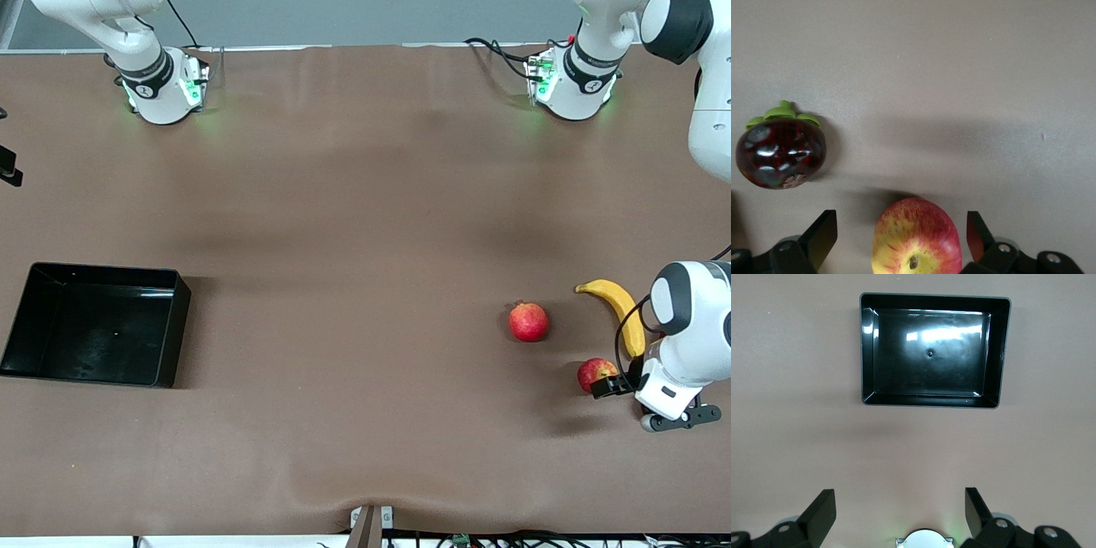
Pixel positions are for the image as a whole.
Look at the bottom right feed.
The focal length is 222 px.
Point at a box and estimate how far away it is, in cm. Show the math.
Position in the image: (868, 348)
Edges: (861, 348), (1004, 353)
Span in the image = sqrt((1004 - 861)**2 + (353 - 348)**2) = 143 px
Real span ~ 32.9 cm
Distance = focal length * real span / span in the image = 222 * 32.9 / 143 = 51.1 cm
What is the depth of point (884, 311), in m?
0.56
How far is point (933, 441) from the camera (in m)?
0.64
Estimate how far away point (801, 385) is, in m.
0.61
